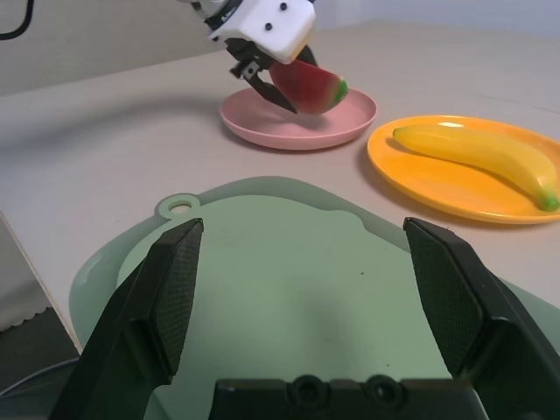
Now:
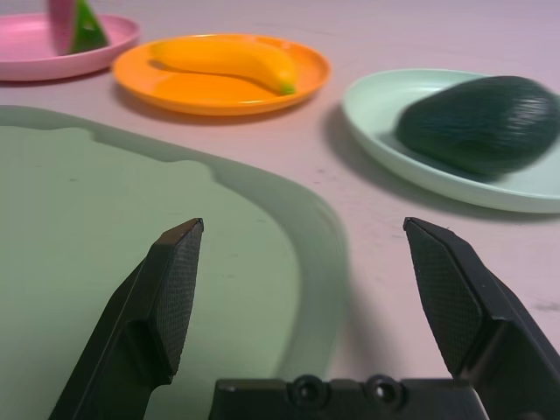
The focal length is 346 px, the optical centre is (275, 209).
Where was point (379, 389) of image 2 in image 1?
on the gripper
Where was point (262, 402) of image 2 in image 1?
on the gripper
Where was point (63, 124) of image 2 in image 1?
[328, 202]
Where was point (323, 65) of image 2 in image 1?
out of view
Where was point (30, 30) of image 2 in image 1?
hidden
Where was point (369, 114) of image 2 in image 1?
out of view
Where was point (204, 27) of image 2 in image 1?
[424, 99]
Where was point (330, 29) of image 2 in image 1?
out of view
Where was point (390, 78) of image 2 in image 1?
out of view
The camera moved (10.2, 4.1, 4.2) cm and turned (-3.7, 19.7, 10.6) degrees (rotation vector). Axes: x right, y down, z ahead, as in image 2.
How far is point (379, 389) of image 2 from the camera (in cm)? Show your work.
In image 1: it moves with the camera, so can't triangulate
Depth ≈ 6.3 cm
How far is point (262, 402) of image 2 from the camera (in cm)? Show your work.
In image 1: it moves with the camera, so can't triangulate
Depth ≈ 6.1 cm
